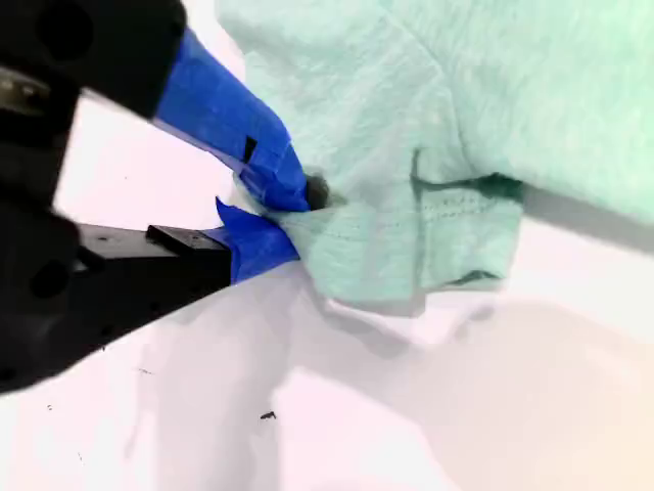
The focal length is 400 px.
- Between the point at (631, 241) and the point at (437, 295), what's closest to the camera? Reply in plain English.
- The point at (631, 241) is closest.
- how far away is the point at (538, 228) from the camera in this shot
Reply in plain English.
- Somewhere near 11.4 cm.
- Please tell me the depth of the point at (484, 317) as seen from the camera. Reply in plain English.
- Estimated at 11.9 cm.
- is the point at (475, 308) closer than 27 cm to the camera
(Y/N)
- Y
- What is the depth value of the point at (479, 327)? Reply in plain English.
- Looks like 11.9 cm.
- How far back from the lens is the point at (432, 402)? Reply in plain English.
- Around 12.4 cm.
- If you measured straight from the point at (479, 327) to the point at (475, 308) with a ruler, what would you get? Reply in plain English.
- It's about 0.6 cm.
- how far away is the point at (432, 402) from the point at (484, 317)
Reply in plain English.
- That's roughly 3.1 cm.
